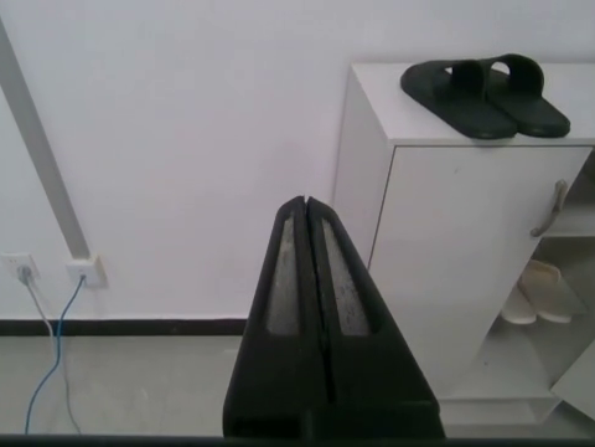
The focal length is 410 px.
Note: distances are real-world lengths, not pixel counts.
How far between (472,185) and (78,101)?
58.9 cm

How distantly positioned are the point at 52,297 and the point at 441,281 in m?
0.824

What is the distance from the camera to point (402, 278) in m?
0.564

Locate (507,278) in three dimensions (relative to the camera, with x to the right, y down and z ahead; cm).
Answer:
(29.5, 7.8, 59.0)

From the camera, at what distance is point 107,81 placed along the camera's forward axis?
0.609m

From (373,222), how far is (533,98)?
237 mm

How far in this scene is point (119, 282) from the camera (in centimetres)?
87.1

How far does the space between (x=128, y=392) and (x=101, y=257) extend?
32.0cm

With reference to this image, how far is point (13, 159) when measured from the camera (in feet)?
2.194

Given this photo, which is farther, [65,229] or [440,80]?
[65,229]

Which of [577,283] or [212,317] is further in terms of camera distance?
[212,317]

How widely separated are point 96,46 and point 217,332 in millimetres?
675

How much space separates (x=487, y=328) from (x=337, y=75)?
0.470m

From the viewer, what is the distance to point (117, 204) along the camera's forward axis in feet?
2.440

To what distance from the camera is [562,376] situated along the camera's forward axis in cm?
79.6

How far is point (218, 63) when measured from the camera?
2.010ft

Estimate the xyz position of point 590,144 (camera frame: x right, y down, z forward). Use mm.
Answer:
(318, -86, 461)

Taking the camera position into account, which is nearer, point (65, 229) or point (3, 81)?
point (3, 81)

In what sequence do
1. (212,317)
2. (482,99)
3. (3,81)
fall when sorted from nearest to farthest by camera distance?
(482,99), (3,81), (212,317)

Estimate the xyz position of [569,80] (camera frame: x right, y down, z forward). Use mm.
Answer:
(390, -206, 607)

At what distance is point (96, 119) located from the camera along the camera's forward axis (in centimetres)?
64.3

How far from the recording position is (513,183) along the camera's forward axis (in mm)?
481

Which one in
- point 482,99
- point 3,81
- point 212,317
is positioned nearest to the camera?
point 482,99
